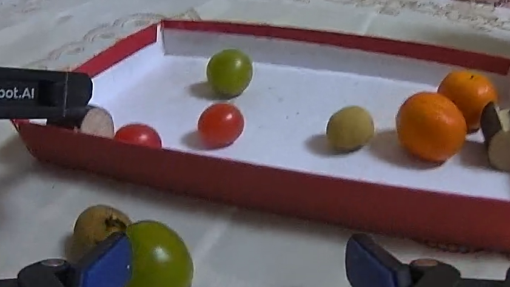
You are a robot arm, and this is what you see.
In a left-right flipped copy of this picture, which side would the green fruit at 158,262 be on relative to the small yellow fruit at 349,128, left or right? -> Right
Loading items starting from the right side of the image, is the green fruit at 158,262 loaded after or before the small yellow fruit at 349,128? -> After
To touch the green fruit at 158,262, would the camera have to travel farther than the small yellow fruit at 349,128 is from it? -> No
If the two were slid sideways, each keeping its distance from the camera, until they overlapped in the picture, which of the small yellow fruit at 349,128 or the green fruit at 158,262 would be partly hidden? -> The small yellow fruit
